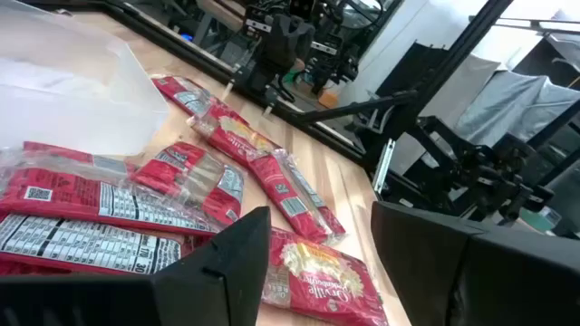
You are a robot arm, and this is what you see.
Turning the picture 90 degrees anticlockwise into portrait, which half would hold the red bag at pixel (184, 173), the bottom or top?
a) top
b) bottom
b) bottom
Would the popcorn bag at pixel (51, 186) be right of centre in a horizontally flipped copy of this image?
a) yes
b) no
a) yes
